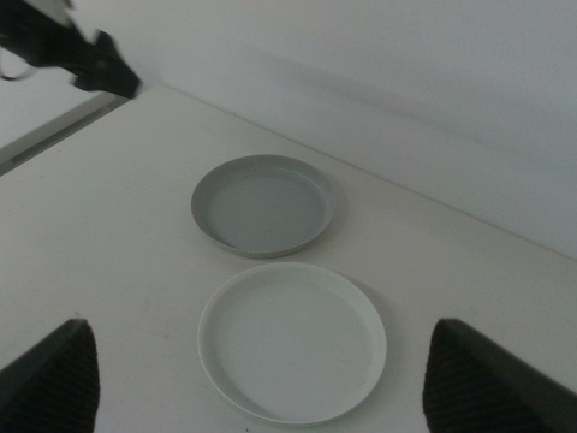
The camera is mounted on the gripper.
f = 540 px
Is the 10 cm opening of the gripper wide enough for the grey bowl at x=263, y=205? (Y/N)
N
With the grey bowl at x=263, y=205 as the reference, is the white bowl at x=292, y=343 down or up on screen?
down
